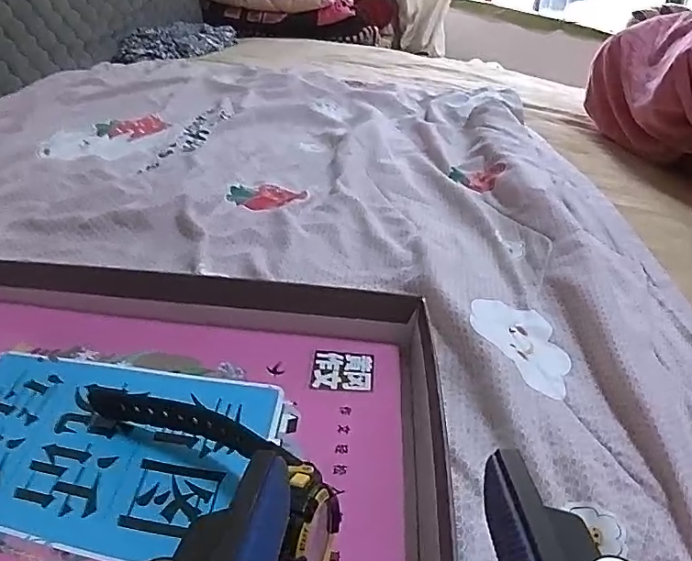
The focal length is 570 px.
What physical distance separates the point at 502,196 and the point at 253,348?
33.9 centimetres

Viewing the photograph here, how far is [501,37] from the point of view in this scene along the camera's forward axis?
2.627 meters

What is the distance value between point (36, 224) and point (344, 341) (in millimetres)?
300

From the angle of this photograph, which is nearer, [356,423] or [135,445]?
[135,445]

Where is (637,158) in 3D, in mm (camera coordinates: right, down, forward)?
(496, -219, 863)

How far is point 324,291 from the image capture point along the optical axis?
1.016ft

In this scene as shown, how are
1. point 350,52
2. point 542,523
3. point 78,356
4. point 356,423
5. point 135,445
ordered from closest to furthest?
point 542,523 → point 135,445 → point 356,423 → point 78,356 → point 350,52

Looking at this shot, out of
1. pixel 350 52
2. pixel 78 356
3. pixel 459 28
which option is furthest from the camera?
pixel 459 28

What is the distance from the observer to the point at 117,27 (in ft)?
4.131

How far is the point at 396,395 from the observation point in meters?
0.274

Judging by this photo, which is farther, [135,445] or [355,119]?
[355,119]

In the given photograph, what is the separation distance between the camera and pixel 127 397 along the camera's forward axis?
0.235 metres

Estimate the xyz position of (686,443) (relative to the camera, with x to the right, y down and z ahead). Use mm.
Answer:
(180, 85, 250)

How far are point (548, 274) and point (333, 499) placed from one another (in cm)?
29.8

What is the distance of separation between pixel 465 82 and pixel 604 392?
1.125 m

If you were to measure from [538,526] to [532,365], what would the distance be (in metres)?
0.249

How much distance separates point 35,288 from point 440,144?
50.9cm

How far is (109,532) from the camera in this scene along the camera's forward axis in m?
0.187

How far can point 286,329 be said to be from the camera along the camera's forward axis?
315 millimetres

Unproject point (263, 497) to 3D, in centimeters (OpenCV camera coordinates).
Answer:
(-1.5, 3.9, 9.5)

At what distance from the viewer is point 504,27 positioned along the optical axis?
261.1 cm

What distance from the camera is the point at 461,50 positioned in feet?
8.791

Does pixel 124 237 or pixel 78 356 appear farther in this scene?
pixel 124 237
